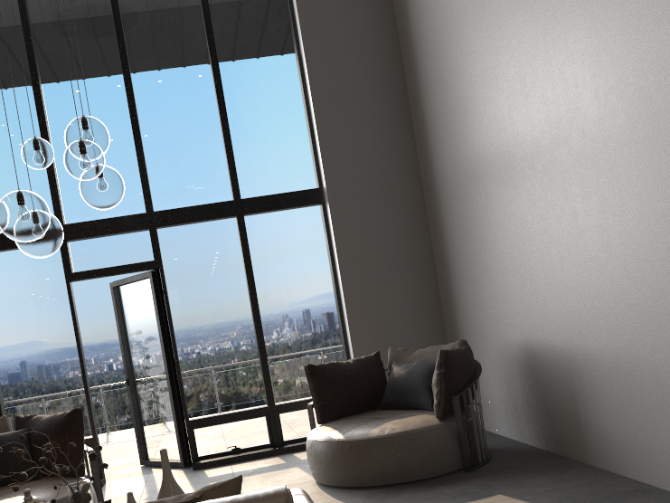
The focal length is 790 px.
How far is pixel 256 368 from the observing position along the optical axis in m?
7.78

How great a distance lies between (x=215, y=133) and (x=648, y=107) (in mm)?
4700

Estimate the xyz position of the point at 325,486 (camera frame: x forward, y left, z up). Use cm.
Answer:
(577, 6, -175)

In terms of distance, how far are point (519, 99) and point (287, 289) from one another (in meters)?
3.19

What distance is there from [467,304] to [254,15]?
11.7 ft

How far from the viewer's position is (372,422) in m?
5.88

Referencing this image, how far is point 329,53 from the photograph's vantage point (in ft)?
26.1

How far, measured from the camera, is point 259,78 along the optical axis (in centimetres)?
809

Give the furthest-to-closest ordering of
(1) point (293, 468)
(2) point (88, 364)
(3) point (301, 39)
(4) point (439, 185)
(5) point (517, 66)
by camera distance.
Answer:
(2) point (88, 364) > (3) point (301, 39) > (4) point (439, 185) > (1) point (293, 468) > (5) point (517, 66)

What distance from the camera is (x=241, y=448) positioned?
764cm

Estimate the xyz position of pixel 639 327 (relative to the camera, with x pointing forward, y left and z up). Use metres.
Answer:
(4.47, -1.69, -0.43)

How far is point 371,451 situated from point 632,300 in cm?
203

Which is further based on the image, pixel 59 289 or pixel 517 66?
pixel 59 289

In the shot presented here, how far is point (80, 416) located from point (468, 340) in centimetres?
350

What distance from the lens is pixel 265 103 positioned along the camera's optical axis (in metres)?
8.07

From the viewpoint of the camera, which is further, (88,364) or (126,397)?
(88,364)

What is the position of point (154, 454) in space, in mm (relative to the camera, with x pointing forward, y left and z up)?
(7977, 1879, -2104)

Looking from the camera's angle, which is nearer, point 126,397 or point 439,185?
point 439,185

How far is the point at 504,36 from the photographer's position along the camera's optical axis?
574 cm

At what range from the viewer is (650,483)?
14.9 feet

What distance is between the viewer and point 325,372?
6450 mm

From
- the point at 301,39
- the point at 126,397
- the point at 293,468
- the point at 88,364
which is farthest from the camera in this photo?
the point at 88,364

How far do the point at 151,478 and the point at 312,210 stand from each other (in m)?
3.06
